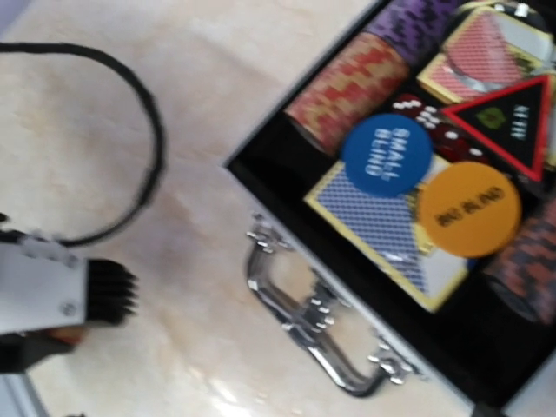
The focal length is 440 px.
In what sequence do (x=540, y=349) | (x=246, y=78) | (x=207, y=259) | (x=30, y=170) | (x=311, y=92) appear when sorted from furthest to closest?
(x=30, y=170)
(x=246, y=78)
(x=207, y=259)
(x=311, y=92)
(x=540, y=349)

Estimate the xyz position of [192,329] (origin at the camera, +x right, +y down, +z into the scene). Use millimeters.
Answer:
(-52, 77, 273)

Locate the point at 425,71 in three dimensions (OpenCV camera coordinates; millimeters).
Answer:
(87, -79, 242)

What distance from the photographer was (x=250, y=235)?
0.248 metres

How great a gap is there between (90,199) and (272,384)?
212 mm

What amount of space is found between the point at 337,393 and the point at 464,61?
0.643ft

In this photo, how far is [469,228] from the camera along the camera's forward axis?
7.93 inches

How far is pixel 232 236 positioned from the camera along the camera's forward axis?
11.21 inches

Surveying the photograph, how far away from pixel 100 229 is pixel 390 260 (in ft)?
0.744

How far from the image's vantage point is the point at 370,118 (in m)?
0.241

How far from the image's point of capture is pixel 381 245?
218 mm

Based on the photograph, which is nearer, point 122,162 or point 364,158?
point 364,158

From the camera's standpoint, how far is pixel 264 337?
25.3 centimetres

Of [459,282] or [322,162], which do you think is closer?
[459,282]

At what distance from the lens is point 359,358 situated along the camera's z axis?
0.227 m

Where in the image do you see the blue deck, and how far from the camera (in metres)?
(382, 221), 0.223 metres

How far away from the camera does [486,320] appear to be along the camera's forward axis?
0.191m

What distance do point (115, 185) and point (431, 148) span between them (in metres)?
0.240
